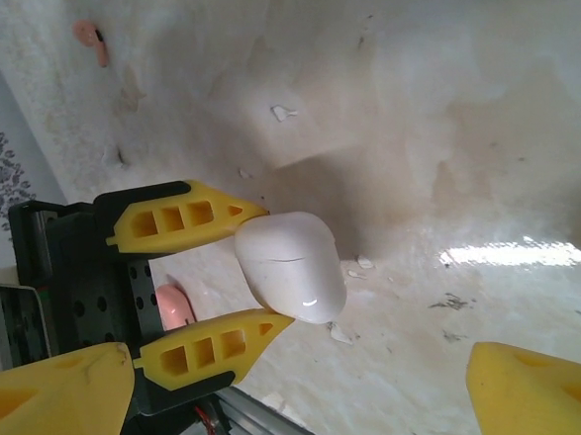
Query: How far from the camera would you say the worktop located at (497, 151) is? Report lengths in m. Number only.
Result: 0.104
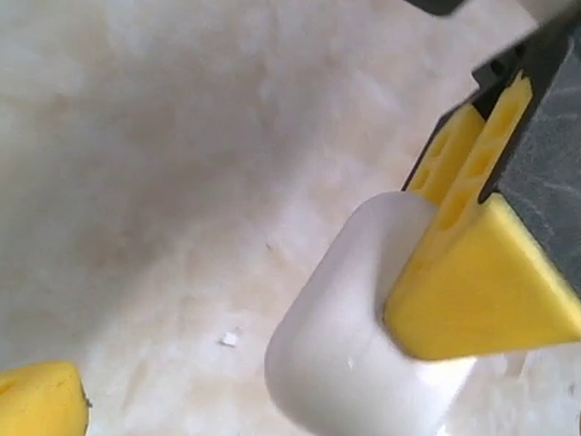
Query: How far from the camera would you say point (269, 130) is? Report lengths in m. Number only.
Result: 0.339
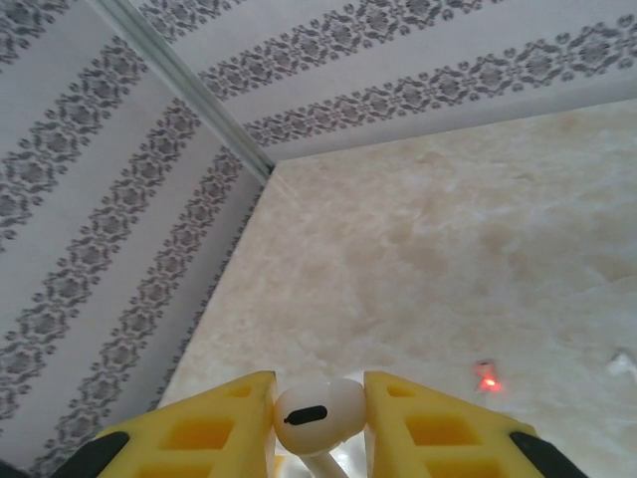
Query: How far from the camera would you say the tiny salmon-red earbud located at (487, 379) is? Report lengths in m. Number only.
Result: 0.400
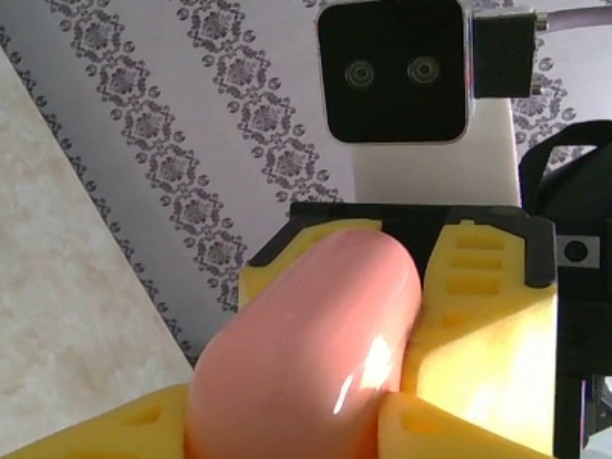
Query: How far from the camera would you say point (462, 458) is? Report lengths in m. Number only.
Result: 0.072
